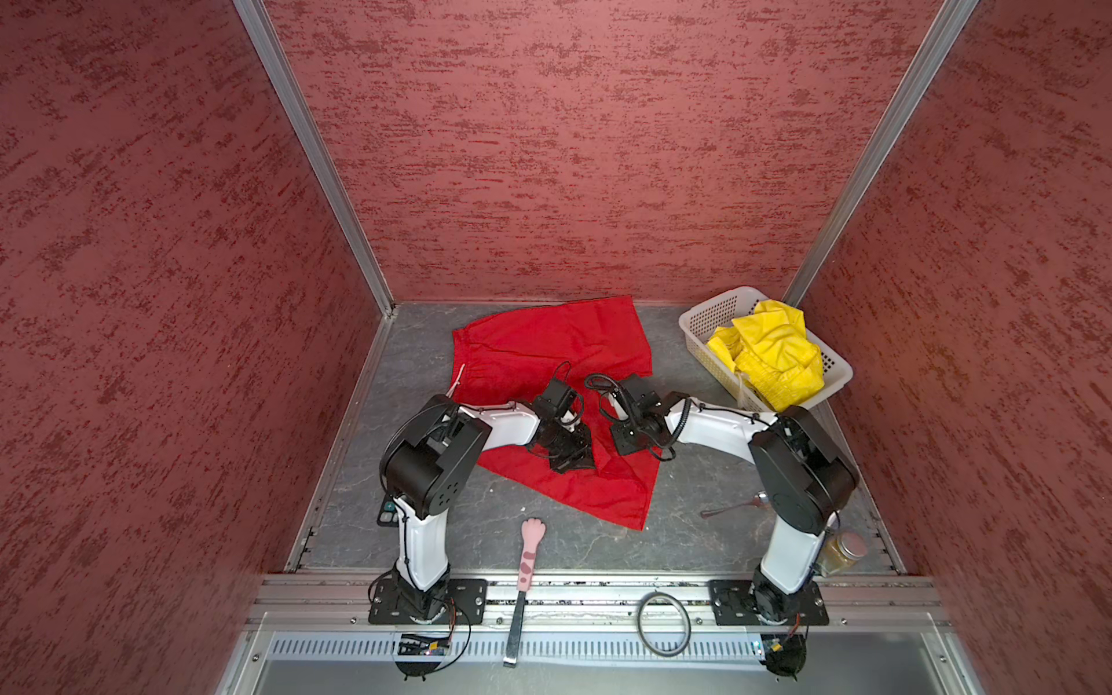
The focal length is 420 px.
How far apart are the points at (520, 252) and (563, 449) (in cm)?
55.7
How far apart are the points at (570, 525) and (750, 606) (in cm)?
35.2
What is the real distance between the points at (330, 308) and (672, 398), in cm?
80.6
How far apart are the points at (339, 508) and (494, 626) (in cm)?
39.8
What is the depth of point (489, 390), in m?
1.007
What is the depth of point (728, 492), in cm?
89.0
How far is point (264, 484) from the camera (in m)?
0.769
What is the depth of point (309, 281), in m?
0.912
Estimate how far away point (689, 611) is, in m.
0.743
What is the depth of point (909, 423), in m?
0.834
